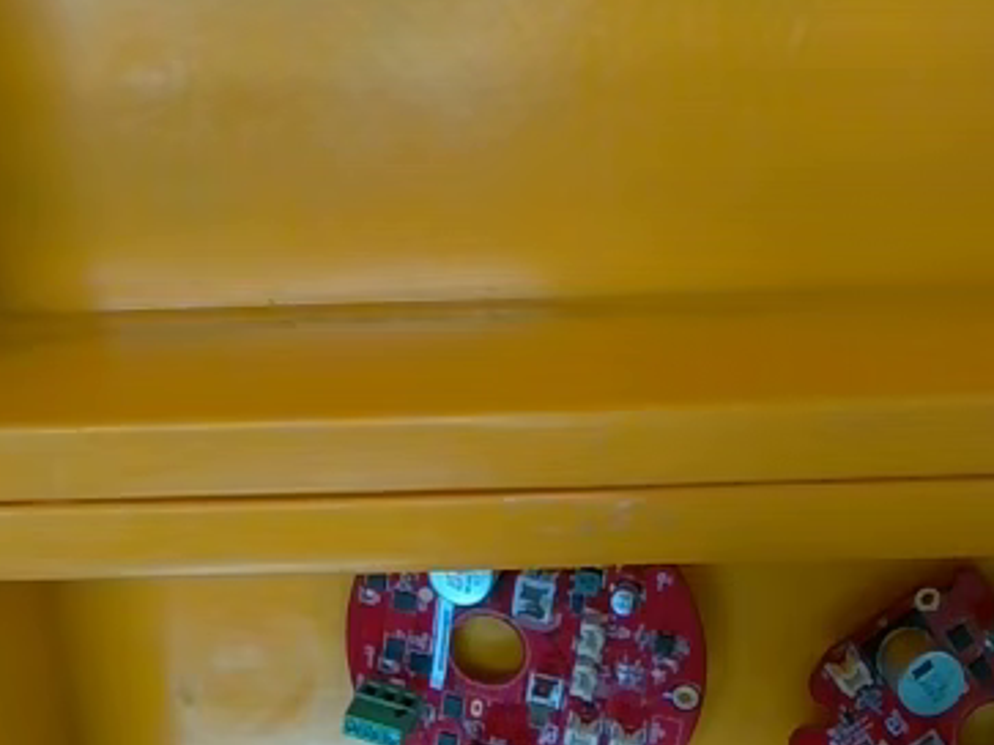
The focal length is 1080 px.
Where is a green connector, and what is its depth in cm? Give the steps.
Position in the image: (384, 716)
Opposite edges: (352, 703), (417, 725)
Span in the image = √((417 - 352)² + (725 - 703)²) = 69 px
True span ≈ 1.7 cm
Depth = focal length · true span / span in the image = 1080 · 1.7 / 69 = 26.6 cm
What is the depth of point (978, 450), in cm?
19.4
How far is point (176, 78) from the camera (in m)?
0.244
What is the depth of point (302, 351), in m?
0.231
